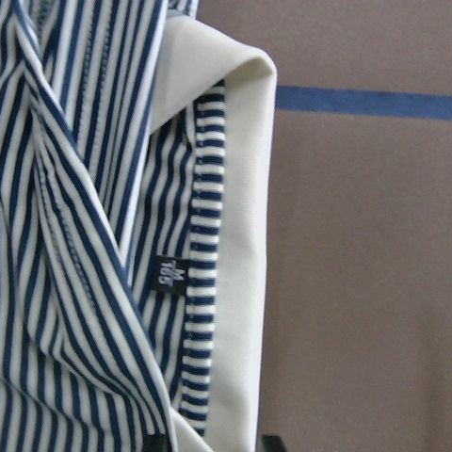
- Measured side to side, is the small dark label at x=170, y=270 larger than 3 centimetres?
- No.
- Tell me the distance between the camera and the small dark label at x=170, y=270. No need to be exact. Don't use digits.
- Seventeen centimetres.
